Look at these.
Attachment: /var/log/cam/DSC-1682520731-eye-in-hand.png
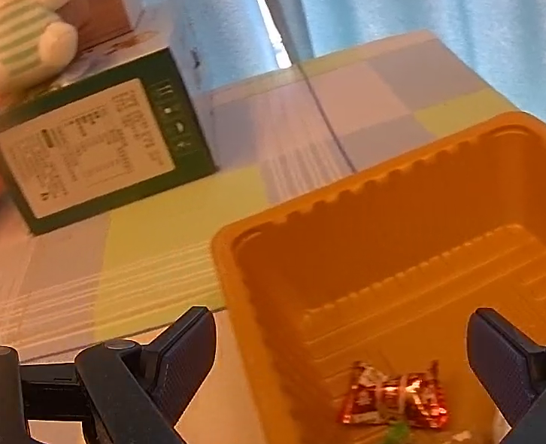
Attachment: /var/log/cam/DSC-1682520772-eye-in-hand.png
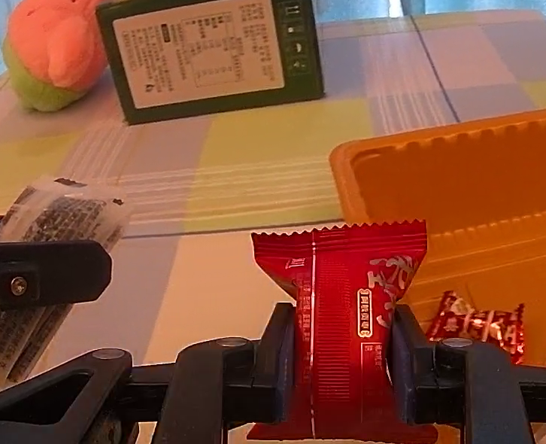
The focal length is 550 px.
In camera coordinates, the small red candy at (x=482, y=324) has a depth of 26.9 cm.
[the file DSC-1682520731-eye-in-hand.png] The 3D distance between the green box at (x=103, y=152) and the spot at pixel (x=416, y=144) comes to 27.5 cm.
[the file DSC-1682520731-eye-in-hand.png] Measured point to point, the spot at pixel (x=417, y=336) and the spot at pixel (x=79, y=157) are 34.1 cm apart.
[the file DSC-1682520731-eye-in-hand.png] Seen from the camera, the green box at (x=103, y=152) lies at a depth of 49.2 cm.
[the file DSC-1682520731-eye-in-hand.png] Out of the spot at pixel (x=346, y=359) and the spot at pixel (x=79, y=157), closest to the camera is the spot at pixel (x=346, y=359).
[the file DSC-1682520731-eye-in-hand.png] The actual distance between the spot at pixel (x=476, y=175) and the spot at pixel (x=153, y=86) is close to 27.9 cm.
